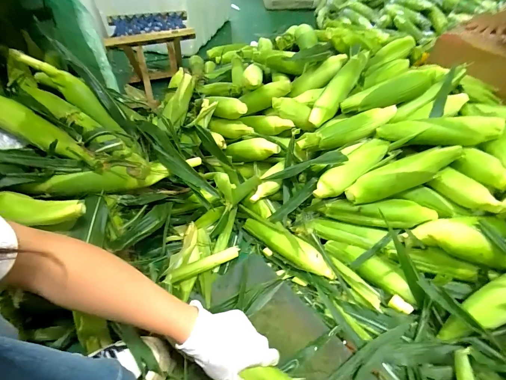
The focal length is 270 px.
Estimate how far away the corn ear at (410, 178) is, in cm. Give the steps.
Edges: (346, 197), (462, 151)
Physical size ≈ 25.6 cm
Size in pixels = √((462 − 346)² + (197 − 151)²) = 125 px
Depth = focal length × physical size ÷ size in pixels = 270 × 25.6 ÷ 125 = 55.3 cm
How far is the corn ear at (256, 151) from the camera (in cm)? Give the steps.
Edges: (225, 152), (280, 147)
Physical size ≈ 14.2 cm
Size in pixels = √((280 − 225)² + (152 − 147)²) = 55 px
Depth = focal length × physical size ÷ size in pixels = 270 × 14.2 ÷ 55 = 69.7 cm
